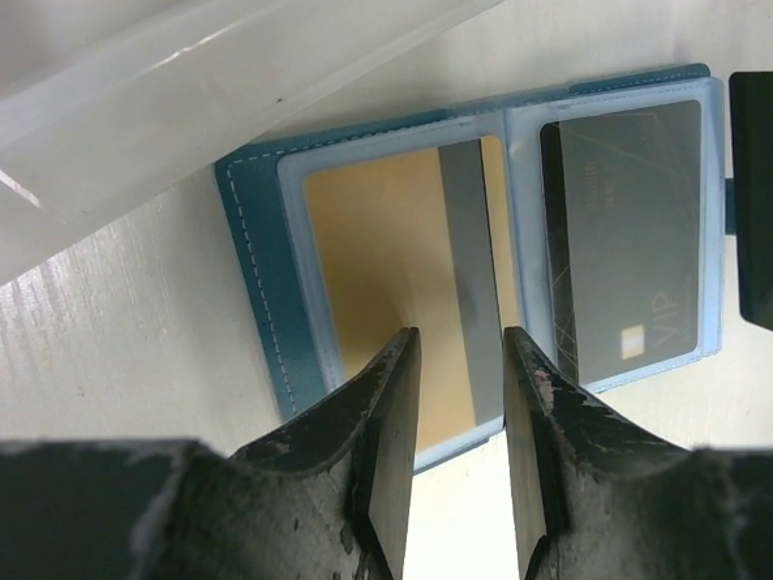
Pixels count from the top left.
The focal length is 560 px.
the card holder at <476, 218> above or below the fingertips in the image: above
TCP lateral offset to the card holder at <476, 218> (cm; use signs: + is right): +0.4
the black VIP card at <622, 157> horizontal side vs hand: right
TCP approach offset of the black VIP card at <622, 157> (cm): 5.1
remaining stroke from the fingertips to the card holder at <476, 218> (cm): 2.7
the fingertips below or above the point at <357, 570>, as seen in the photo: above
